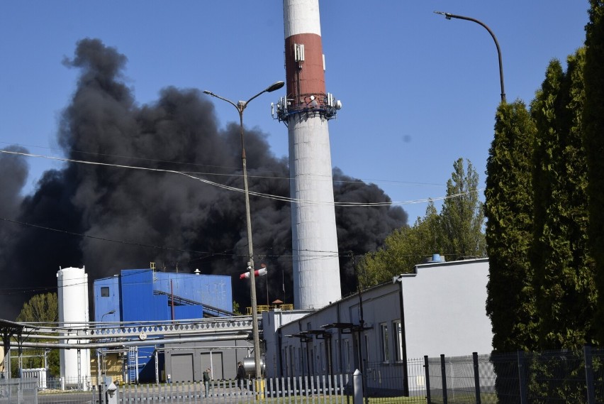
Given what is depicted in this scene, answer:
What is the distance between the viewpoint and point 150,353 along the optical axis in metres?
74.2

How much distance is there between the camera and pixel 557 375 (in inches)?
497

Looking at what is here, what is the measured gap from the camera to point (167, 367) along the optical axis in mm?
66250

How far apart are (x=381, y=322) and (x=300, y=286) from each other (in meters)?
23.2

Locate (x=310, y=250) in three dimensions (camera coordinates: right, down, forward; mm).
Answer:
(516, 3053, 53875)

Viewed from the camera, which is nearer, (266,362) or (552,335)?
(552,335)

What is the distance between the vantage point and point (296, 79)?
182 feet

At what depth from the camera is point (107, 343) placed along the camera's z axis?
56.7m

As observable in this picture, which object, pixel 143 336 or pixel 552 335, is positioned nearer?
pixel 552 335

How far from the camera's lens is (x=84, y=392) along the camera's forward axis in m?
47.8

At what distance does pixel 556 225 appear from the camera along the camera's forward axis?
14.0 metres

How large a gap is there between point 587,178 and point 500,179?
410 cm

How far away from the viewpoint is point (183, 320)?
196 ft

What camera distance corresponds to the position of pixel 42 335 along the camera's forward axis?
177 feet

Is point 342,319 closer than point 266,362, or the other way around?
point 342,319

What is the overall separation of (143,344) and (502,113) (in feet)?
144

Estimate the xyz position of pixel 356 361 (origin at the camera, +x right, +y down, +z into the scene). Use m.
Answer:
(2.28, 6.63, 35.34)

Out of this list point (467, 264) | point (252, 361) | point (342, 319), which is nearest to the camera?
point (467, 264)

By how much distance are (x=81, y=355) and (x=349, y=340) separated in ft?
119

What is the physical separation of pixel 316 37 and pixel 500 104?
124ft

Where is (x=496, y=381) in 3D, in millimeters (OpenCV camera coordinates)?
(3376, 3111, 14758)

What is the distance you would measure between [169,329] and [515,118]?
45279 mm

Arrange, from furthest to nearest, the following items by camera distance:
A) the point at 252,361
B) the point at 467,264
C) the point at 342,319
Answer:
the point at 252,361, the point at 342,319, the point at 467,264
